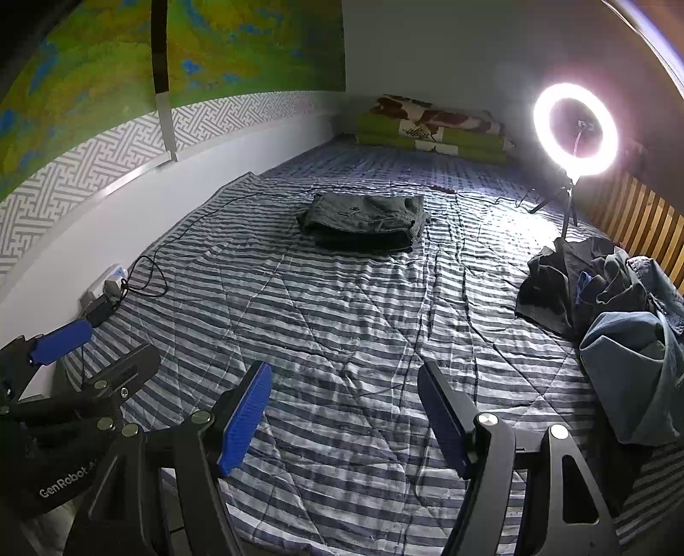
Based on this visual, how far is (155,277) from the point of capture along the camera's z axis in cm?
48.2

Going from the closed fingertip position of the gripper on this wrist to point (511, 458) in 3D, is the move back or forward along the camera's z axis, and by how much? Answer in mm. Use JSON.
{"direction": "back", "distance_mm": 79}

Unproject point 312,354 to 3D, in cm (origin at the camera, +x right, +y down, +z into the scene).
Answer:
(-3.9, 7.5, 33.0)

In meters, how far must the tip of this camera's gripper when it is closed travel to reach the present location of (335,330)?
0.23

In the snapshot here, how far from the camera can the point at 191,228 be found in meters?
0.63

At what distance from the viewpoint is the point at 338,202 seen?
1.886 ft

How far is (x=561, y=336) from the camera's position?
12.08 inches

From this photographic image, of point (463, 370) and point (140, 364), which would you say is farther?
point (463, 370)

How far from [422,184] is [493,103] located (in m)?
1.21

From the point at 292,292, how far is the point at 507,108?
1.80 meters

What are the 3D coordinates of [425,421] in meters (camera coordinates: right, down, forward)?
(0.088, 0.135, 0.251)

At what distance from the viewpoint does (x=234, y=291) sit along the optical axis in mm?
428

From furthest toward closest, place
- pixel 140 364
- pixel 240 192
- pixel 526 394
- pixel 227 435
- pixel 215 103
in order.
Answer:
pixel 240 192 → pixel 215 103 → pixel 526 394 → pixel 140 364 → pixel 227 435

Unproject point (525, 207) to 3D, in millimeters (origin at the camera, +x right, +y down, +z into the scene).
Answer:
(572, -276, 651)

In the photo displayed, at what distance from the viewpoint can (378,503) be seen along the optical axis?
0.19m

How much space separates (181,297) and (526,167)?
1595mm

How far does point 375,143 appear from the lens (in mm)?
1300

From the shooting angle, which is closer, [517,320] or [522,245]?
[517,320]

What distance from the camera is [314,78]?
103.1 centimetres

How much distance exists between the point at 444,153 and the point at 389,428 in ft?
4.53

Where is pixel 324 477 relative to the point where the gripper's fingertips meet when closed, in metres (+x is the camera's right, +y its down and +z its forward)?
(-0.020, 0.143, 0.086)

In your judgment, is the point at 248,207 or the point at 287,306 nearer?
the point at 287,306

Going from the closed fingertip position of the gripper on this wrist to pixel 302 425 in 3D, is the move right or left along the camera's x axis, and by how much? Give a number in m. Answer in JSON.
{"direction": "left", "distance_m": 0.046}

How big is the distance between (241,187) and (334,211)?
478mm

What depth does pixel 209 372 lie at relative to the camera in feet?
1.02

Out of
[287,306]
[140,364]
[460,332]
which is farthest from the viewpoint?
[287,306]

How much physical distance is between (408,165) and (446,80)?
0.94 meters
